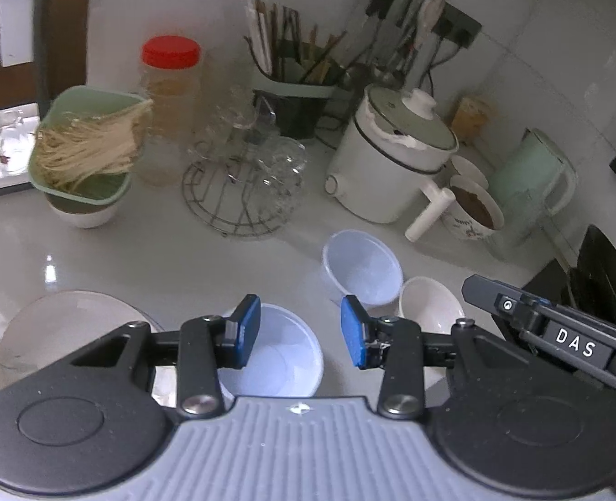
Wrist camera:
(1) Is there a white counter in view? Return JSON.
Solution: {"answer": true}
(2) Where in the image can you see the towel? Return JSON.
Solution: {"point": null}
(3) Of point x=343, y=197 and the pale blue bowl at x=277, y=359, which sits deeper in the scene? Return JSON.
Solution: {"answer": "point x=343, y=197"}
